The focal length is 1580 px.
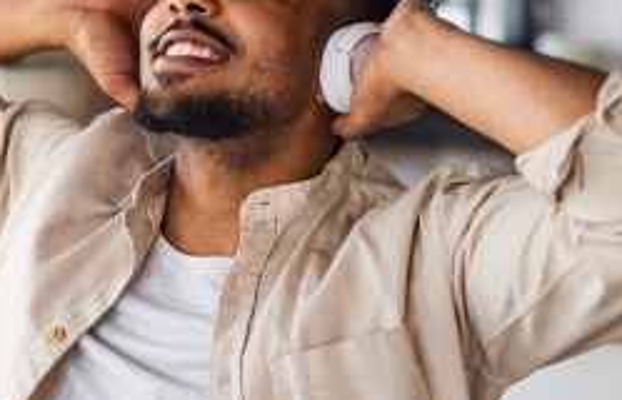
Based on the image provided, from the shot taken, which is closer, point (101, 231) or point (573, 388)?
point (101, 231)

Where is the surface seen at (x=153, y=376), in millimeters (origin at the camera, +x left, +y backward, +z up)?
(140, -1401, -157)

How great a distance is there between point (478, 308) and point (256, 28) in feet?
1.07

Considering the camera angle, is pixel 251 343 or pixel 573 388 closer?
pixel 251 343

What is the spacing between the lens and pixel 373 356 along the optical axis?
133 centimetres

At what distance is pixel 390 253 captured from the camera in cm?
137

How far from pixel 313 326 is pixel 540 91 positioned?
0.91 ft

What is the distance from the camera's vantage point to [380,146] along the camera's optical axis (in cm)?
324

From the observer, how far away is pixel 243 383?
1.34 meters

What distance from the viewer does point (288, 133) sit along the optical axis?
4.89ft

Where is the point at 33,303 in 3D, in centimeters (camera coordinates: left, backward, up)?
(26, -144, -10)

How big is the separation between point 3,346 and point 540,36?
300 cm

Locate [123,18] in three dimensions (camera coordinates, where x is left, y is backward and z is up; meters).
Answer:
(0.19, -1.61, 0.19)

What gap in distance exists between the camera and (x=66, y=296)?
57.1 inches

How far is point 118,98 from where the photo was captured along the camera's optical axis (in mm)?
1572

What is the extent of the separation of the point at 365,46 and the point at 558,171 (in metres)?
0.27

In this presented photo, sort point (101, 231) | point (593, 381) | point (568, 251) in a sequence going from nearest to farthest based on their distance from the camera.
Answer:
point (568, 251), point (101, 231), point (593, 381)

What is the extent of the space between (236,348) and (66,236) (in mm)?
236

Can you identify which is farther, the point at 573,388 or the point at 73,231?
the point at 573,388

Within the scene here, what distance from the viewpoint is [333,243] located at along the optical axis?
1444 mm

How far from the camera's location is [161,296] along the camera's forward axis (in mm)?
1464

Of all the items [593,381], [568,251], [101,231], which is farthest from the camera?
[593,381]

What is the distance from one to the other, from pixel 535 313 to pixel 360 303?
149mm
